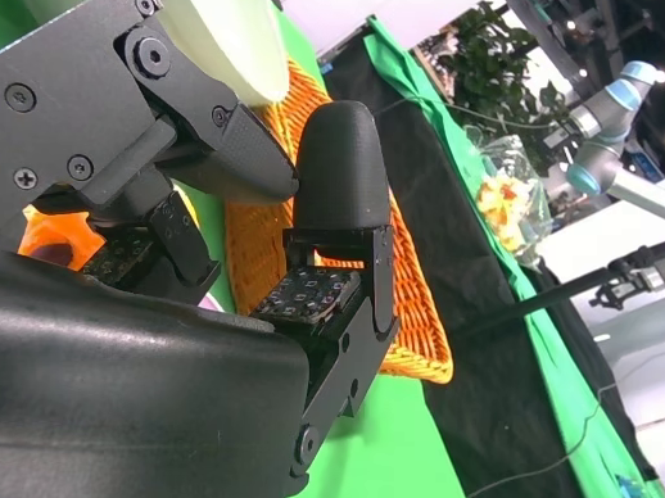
Estimate the true distance between the surface at (353, 334) and the surface at (167, 241).
around 1.7 inches
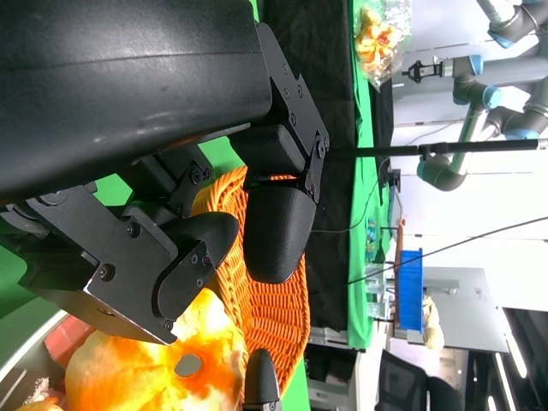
Estimate the true distance between the surface at (37, 384) and the surface at (217, 191).
around 7.3 inches
